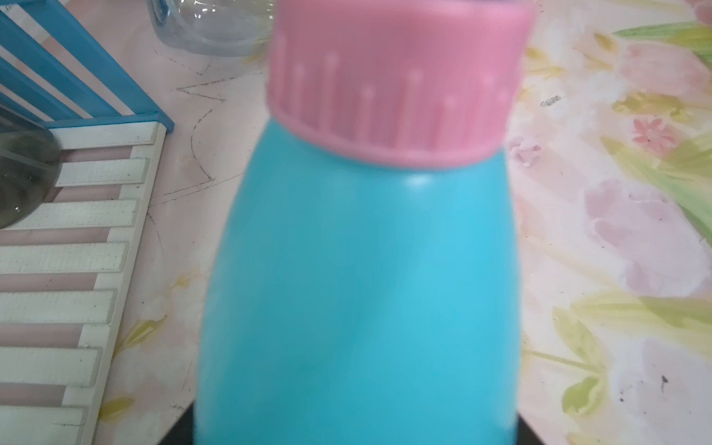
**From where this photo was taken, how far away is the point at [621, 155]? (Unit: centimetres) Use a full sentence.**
The z-distance from the camera to the point at [621, 155] is 24.9 cm.

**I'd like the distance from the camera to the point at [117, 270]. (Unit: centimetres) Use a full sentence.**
From the viewpoint of this photo, the point at [117, 270] is 24.2 cm away.

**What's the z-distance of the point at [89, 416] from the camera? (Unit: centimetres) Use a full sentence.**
The distance between the camera and the point at [89, 416] comes out to 22.0 cm.

